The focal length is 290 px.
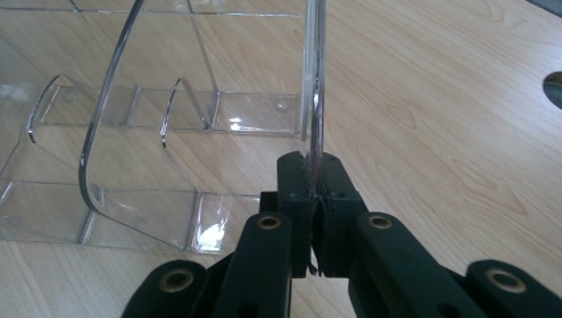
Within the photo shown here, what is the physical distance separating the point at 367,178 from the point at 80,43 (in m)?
0.318

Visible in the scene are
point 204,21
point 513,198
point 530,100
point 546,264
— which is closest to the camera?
point 546,264

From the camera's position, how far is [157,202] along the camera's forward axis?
0.731ft

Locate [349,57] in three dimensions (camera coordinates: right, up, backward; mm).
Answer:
(67, 98, -280)

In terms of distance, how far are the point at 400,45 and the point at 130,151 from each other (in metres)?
0.272

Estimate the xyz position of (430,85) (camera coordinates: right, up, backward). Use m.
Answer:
(0.138, 0.067, -0.264)

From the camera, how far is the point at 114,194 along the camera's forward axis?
227mm

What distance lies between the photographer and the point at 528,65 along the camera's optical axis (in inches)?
10.68

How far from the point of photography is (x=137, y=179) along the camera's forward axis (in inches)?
9.11

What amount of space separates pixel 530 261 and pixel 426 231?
2.78 inches

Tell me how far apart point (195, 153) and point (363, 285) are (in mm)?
197

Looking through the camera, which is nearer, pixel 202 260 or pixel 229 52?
pixel 202 260

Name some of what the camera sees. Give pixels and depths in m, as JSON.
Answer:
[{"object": "organizer", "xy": [151, 133], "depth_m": 0.249}]

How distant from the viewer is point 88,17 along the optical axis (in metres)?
0.315

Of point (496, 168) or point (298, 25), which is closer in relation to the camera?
point (496, 168)

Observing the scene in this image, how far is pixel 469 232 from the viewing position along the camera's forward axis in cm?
20.7

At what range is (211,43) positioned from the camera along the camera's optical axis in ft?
0.959

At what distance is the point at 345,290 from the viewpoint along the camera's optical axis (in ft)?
0.633
